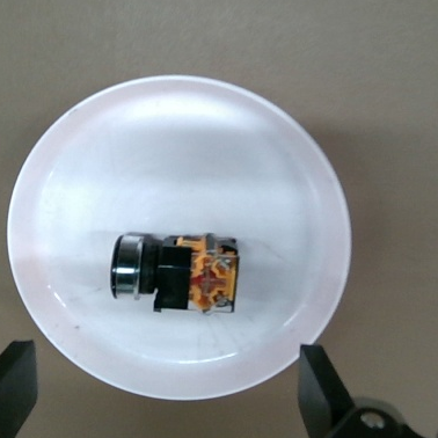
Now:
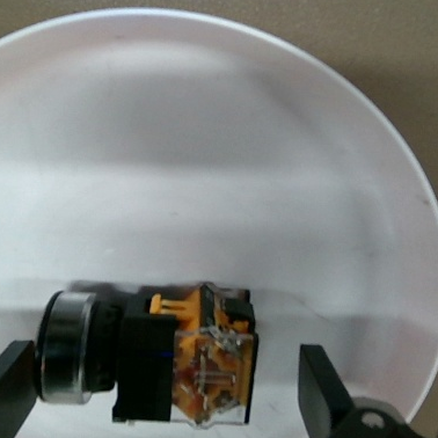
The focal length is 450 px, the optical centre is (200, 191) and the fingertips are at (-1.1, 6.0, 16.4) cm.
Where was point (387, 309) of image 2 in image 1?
[316, 255]
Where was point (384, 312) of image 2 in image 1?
[315, 255]
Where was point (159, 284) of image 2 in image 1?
[180, 234]
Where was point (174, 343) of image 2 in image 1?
[191, 260]
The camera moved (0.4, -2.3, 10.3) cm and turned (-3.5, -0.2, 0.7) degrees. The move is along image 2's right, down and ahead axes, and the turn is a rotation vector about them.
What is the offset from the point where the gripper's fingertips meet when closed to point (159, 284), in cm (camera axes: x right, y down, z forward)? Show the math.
Same point in image 1: (180, 234)
Lens distortion: small
Without the rotation = (180, 234) rotated by (3.5, 0.2, -0.7) degrees = (182, 207)
Shift in y = 207 − 284 = -77 px
Pixels from centre = 207 − 191 = 16 px
Depth = (focal length × move down − pixels from centre × move ahead) / shift = (450 × (-2.3) − 16 × 10.3) / (-77) = (-1035 − 164.8) / (-77) = -1199.8 / (-77) = 15.6 cm
Right of the camera = (x − centre x) × depth / focal length = (159 − 200) × 15.6 / 450 = -1.4 cm
Down from the camera = (y − centre y) × depth / focal length = (284 − 191) × 15.6 / 450 = 3.2 cm
From the fingertips = (right, down, depth) − fingertips = (-1.4, 3.2, 15.6) − (-1.1, 6.0, 16.4) = (-0.3, -2.8, -0.8) cm
Between the fingers? no
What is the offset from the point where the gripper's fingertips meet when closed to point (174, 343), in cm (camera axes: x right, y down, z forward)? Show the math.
Same point in image 1: (191, 260)
Lens distortion: small
Without the rotation = (191, 260) rotated by (3.5, 0.2, -0.7) degrees = (193, 232)
Shift in y = 232 − 343 = -111 px
Pixels from centre = 232 − 191 = 41 px
Depth = (focal length × move down − pixels from centre × move ahead) / shift = (450 × (-2.3) − 41 × 10.3) / (-111) = (-1035 − 422.3) / (-111) = -1457.3 / (-111) = 13.1 cm
Right of the camera = (x − centre x) × depth / focal length = (174 − 200) × 13.1 / 450 = -0.8 cm
Down from the camera = (y − centre y) × depth / focal length = (343 − 191) × 13.1 / 450 = 4.4 cm
From the fingertips = (right, down, depth) − fingertips = (-0.8, 4.4, 13.1) − (-1.1, 6.0, 16.4) = (0.3, -1.6, -3.3) cm
Between the fingers? no
